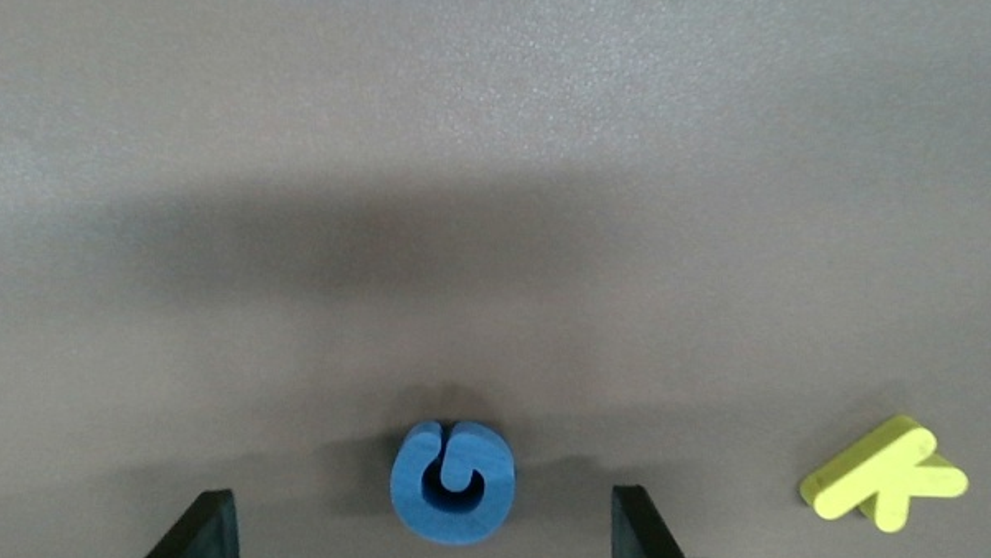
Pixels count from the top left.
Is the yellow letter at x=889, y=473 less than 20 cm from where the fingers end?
Yes

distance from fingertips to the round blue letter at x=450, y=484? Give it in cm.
1.0 cm

